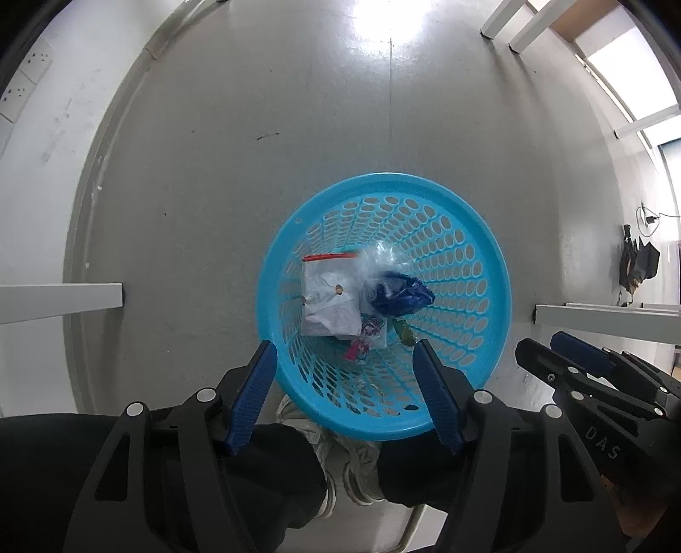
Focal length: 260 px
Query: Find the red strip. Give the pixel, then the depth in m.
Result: 330,257, 0.339 m
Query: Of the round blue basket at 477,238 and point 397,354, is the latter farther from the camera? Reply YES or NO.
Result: YES
